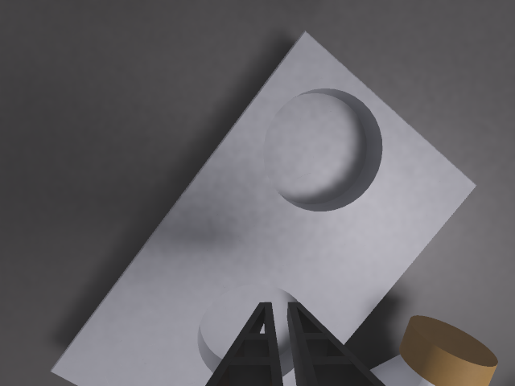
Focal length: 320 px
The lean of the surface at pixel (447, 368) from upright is 53 degrees.
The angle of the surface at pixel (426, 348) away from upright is 22 degrees.
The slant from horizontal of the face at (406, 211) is 0 degrees.
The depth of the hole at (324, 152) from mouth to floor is 0.5 in.
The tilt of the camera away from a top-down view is 12 degrees.
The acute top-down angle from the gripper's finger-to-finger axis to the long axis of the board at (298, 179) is 53 degrees.
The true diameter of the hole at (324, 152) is 1.8 in.
